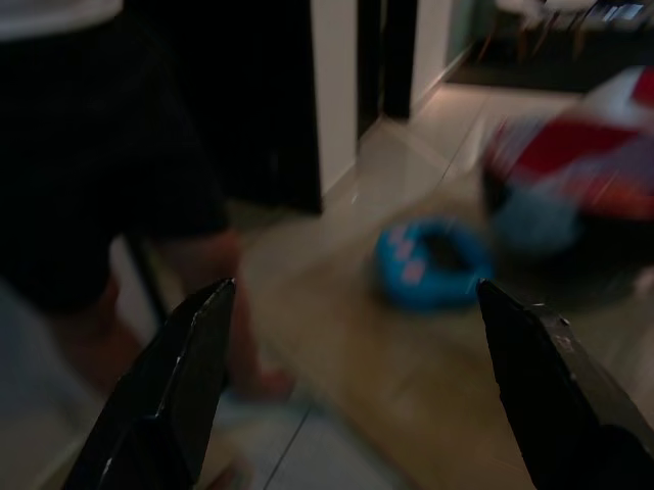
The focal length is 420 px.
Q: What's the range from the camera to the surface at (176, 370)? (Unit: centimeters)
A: It's roughly 7.2 cm from the lens.
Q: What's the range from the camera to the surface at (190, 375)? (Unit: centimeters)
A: It's roughly 7.7 cm from the lens.
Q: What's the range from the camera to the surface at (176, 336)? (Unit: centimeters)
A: It's roughly 7.9 cm from the lens.
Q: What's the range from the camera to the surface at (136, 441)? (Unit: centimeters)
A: It's roughly 6.4 cm from the lens.
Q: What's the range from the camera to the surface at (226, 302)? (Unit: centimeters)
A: It's roughly 10.3 cm from the lens.
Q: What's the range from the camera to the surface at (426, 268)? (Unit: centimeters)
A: It's roughly 32.7 cm from the lens.
